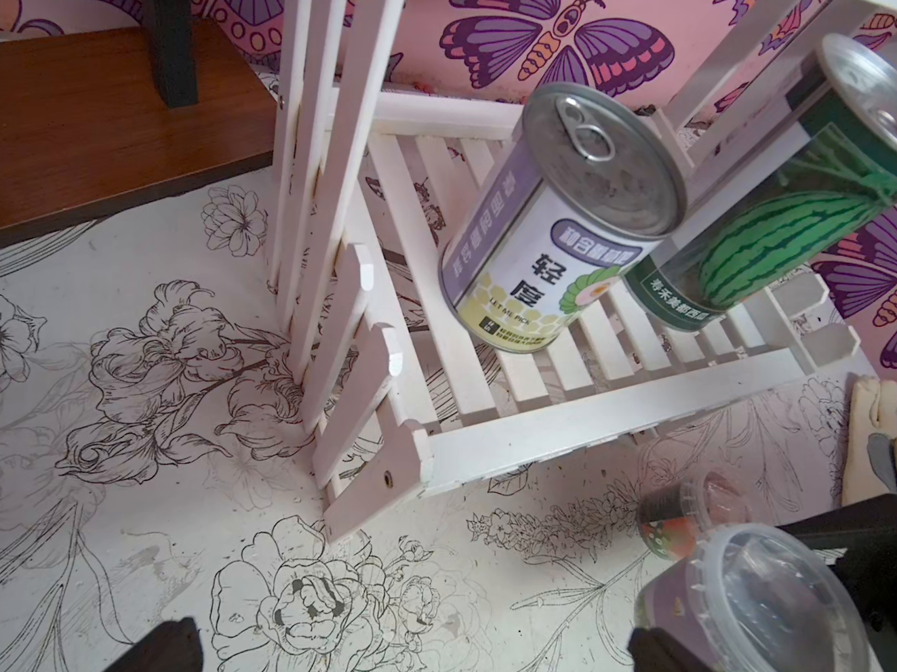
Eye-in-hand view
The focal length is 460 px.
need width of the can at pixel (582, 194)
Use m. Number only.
0.064
